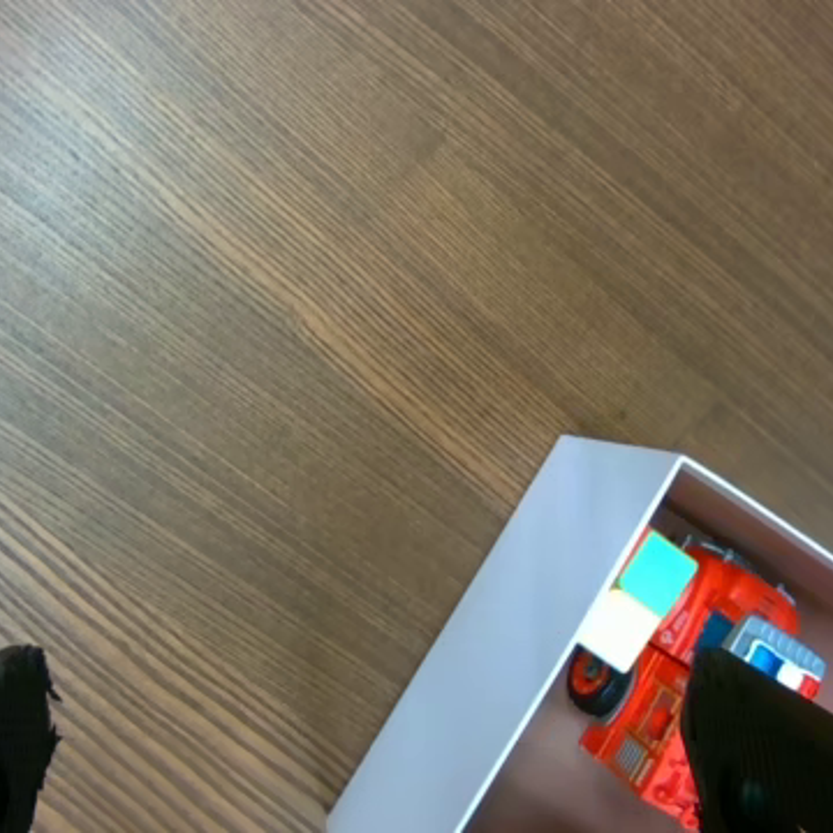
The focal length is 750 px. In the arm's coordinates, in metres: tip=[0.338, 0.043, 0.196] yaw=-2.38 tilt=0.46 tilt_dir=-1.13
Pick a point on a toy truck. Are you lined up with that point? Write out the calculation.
Toy truck: pixel (732, 614)
Spot straight below the gripper: (288, 489)
Gap right in the image: about 0.169 m
Gap up in the image: about -0.045 m
Image right, in the arm's axes = (cos(yaw), sin(yaw)) = (cos(-2.38), sin(-2.38)) = (-0.724, -0.690)
Image up, in the arm's axes = (-sin(yaw), cos(yaw)) = (0.690, -0.724)
Move = gap right * image right + gap up * image up = 0.169 * (-0.724, -0.690) + (-0.045) * (0.690, -0.724) = (-0.153, -0.084) m
New position = tip + move = (0.338, 0.043) + (-0.153, -0.084) = (0.185, -0.041) m
Distance to move = sqrt((-0.153)^2 + (-0.084)^2) = 0.175 m
Lined up (within 0.02 m)? 0.175 >= 0.02, so no
